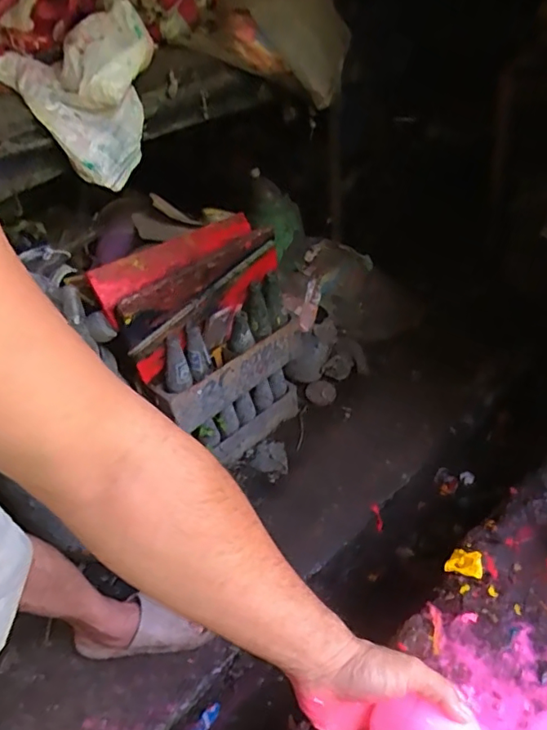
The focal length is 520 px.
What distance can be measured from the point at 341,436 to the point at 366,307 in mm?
468

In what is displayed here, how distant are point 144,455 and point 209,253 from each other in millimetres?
845

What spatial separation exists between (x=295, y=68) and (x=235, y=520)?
1.13m

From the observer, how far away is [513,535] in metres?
0.95

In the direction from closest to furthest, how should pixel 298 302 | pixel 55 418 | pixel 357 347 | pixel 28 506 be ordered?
pixel 55 418, pixel 28 506, pixel 298 302, pixel 357 347

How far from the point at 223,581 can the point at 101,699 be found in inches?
36.25

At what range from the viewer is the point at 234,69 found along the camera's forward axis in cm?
131.1

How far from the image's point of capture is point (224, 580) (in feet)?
1.22

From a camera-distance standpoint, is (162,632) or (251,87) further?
(251,87)

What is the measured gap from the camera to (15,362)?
0.924ft

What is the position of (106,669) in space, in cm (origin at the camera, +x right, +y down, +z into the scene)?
(-35.2, 65.5, 110.7)

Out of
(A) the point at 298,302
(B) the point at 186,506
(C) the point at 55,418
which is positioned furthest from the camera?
(A) the point at 298,302

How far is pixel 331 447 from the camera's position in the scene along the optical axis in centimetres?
154.0

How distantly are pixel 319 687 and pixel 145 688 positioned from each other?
2.694 ft

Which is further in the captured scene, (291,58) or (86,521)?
(291,58)

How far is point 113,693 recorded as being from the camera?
1059 mm

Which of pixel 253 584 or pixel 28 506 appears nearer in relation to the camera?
pixel 253 584

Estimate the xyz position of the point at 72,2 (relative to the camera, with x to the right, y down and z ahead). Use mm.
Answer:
(-393, -717, 1189)

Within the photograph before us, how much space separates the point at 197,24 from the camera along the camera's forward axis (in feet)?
4.26

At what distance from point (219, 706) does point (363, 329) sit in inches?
46.37

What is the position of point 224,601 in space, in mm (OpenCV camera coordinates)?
(-34, 175, 375)

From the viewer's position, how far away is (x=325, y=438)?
156.7 cm

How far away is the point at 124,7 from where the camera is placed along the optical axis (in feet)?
3.69
